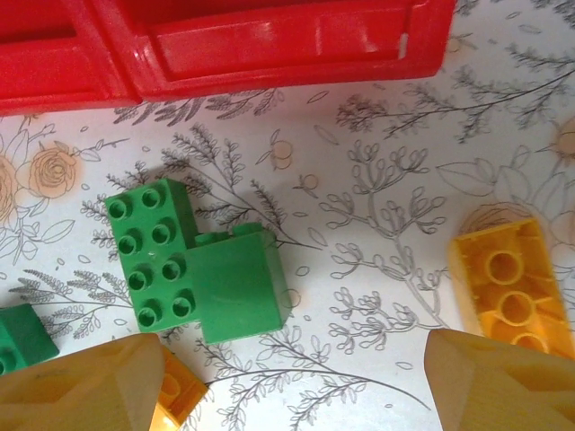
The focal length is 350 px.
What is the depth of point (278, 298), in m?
0.138
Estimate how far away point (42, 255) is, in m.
0.180
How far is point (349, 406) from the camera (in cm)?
15.8
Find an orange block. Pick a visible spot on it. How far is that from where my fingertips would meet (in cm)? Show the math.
Where the fingertips would meet: at (294, 348), depth: about 9.3 cm
Orange block: at (508, 287), depth: about 13.5 cm
Forward = object depth - fingertip depth = 13.5 - 9.3 = 4.2 cm
Right of the fingertips: about 8.3 cm
Down from the fingertips: about -0.7 cm
Straight-line distance = sqrt(forward^2 + right^2 + down^2) = sqrt(4.2^2 + 8.3^2 + (-0.7)^2) = 9.3 cm
